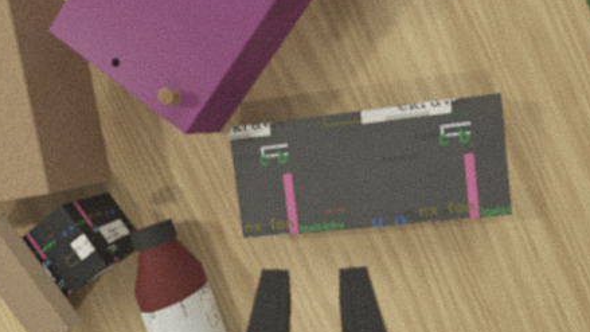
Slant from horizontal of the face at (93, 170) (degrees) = 90
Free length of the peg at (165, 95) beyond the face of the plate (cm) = 1.1
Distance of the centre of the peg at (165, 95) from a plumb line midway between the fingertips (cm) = 11.6
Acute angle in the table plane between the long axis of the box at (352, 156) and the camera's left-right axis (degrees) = 7
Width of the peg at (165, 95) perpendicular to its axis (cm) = 0.9
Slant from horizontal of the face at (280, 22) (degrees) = 90
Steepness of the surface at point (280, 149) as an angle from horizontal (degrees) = 0
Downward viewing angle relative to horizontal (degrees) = 80
